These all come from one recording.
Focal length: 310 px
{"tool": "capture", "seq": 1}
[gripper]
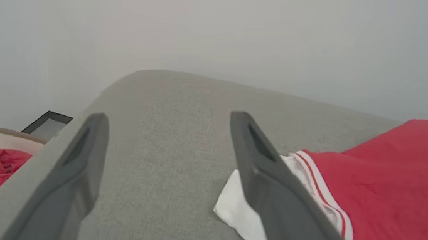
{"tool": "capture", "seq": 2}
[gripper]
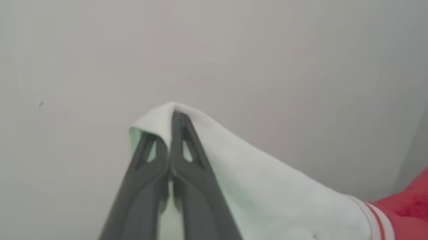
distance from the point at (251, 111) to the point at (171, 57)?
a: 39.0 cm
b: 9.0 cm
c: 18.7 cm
c
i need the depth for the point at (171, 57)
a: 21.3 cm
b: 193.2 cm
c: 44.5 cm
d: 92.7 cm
c
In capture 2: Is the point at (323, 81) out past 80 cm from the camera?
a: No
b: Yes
a
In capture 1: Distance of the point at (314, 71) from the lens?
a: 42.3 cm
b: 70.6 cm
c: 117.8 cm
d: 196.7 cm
b
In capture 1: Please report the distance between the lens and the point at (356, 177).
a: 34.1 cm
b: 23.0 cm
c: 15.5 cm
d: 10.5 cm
a
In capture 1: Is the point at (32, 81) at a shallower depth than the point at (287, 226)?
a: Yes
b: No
b
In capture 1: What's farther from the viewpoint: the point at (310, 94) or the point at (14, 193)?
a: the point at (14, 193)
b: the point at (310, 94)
b
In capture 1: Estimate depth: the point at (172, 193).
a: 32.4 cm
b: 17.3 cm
a
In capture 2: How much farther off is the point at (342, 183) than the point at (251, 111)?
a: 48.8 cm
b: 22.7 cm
b
